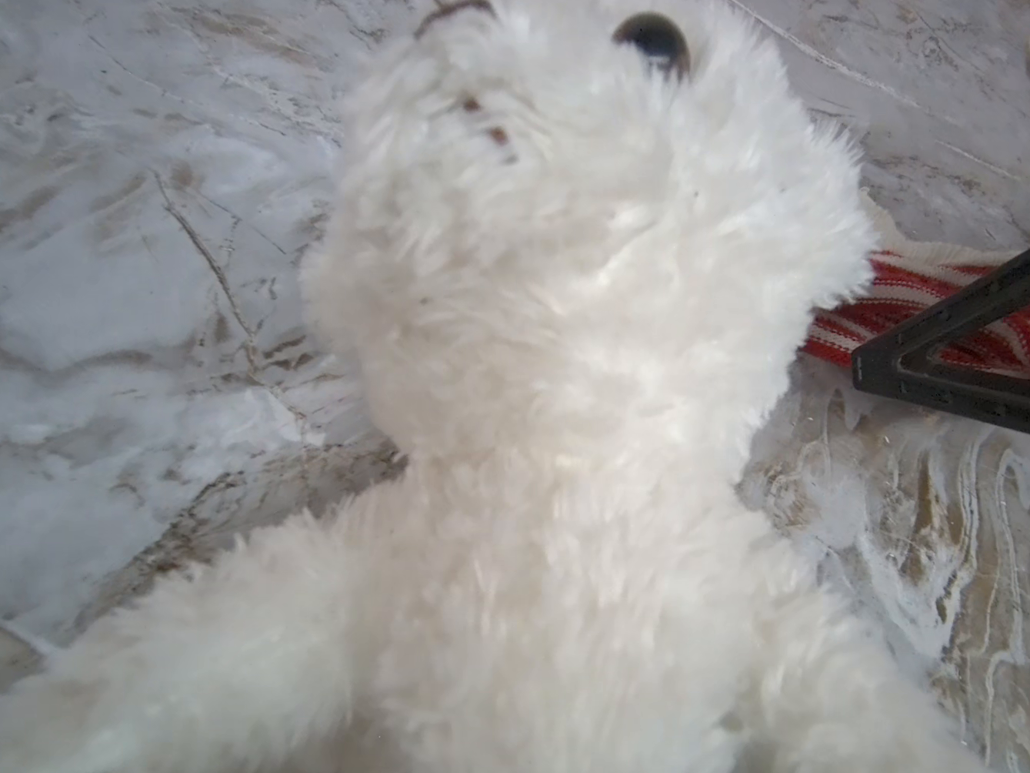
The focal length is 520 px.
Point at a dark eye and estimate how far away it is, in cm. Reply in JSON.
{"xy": [645, 31], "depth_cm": 8.5}
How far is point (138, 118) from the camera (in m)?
0.233
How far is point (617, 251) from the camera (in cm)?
8.3
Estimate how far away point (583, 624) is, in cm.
7.4
